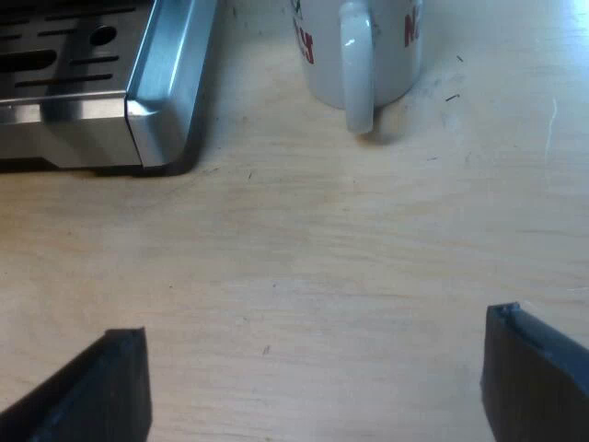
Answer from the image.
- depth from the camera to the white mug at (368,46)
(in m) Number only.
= 0.30
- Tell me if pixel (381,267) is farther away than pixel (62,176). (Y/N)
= N
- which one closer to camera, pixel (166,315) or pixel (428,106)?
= pixel (166,315)
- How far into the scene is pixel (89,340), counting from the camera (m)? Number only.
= 0.31
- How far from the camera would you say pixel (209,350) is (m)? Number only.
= 0.30
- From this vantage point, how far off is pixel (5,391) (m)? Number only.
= 0.31
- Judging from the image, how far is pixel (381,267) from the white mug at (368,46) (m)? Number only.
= 0.12
